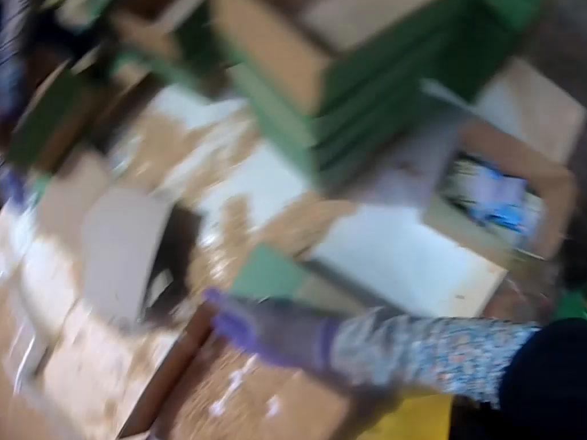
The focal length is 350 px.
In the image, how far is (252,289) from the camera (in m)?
0.536

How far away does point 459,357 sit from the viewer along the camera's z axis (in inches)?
11.58

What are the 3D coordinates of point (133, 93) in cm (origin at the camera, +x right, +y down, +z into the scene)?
(-40.8, -30.0, 76.7)

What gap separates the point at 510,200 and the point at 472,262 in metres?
0.145

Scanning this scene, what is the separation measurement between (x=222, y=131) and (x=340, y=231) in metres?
0.356

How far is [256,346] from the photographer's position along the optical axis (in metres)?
0.341

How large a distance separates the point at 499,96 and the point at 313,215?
0.508m

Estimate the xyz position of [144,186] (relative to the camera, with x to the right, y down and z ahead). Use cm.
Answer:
(-35.3, -7.5, 77.3)

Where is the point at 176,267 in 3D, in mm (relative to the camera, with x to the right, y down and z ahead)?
(-243, 95, 690)

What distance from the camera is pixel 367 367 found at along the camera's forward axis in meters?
0.306

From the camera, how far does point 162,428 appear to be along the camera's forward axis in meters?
0.412

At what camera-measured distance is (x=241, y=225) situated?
0.706m

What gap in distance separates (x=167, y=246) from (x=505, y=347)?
0.609 meters

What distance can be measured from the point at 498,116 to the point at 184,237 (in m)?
0.738

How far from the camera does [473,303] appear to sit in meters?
0.611

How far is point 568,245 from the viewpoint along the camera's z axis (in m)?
1.125

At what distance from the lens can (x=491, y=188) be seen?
1.947ft
